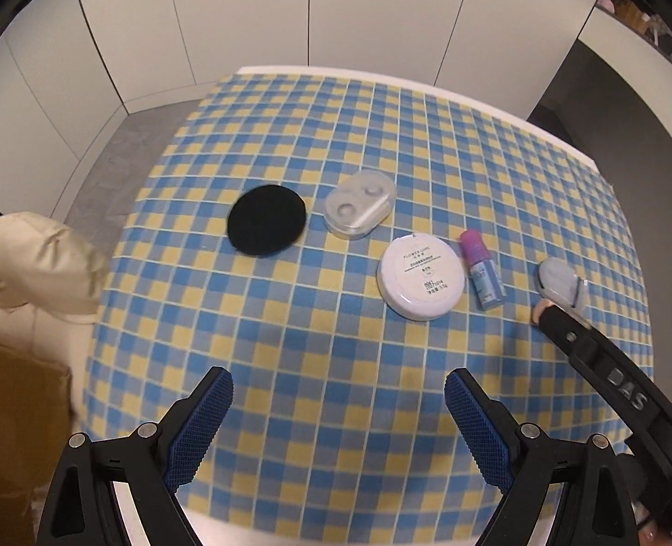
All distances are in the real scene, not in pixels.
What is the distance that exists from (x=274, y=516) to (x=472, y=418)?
13.2cm

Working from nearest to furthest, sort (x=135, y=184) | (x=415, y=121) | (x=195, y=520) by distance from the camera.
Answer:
1. (x=195, y=520)
2. (x=415, y=121)
3. (x=135, y=184)

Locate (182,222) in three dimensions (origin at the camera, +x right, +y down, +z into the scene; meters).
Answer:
(-0.115, -0.040, 0.190)

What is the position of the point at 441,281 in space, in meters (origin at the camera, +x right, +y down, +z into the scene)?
(0.065, 0.005, 0.167)

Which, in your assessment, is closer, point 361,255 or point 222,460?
point 222,460

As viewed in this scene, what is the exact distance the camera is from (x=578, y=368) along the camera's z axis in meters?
0.10

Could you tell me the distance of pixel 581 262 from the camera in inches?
8.02

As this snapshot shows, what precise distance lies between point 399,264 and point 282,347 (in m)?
0.09

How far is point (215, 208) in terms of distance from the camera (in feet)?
0.64

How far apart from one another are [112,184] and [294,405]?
1.08 m

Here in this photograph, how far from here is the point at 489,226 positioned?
0.21 metres

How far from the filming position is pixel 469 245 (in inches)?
7.32

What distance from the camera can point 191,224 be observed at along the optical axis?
18.9 centimetres

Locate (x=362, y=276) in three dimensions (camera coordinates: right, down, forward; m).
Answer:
(0.017, 0.002, 0.181)

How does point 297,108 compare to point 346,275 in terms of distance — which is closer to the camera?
point 346,275

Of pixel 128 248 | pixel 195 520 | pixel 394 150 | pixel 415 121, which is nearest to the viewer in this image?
pixel 195 520

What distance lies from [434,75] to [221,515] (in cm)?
119.7

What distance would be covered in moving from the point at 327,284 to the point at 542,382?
176mm

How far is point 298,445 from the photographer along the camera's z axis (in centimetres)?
13.9

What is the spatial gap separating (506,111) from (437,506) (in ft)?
4.18

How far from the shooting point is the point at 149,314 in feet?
0.53

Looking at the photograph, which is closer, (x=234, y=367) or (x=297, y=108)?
(x=234, y=367)

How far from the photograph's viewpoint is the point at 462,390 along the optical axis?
0.09 metres
